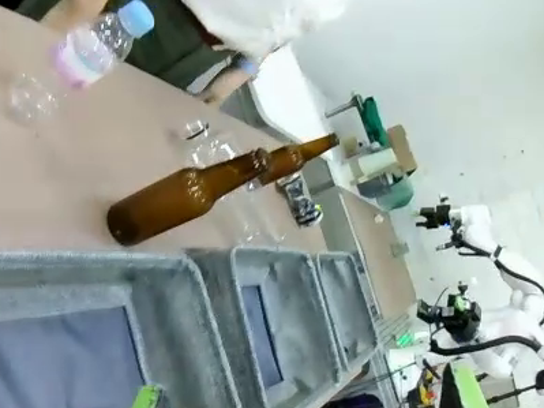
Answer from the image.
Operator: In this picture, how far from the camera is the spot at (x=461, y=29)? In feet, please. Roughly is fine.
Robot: That's 10 feet.
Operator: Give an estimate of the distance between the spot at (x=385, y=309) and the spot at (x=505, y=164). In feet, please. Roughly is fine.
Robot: Best guess: 6 feet.
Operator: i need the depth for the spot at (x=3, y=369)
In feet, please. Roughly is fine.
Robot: Its depth is about 1 foot.
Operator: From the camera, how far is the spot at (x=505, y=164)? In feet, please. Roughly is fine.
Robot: Roughly 11 feet.
